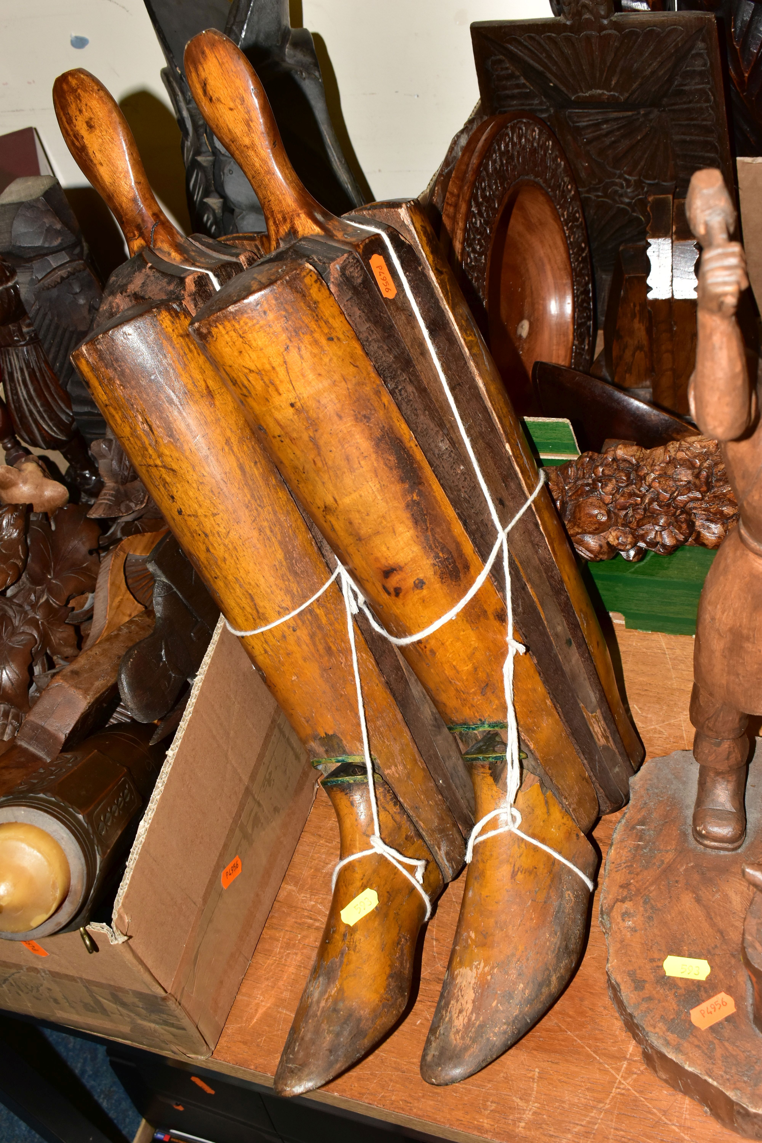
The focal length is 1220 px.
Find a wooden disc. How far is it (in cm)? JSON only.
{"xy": [520, 248], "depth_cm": 89.4}
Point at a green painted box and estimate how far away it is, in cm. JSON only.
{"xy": [626, 579], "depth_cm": 80.3}
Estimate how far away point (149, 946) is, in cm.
65.8
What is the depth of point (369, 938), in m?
0.664
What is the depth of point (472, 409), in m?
0.616
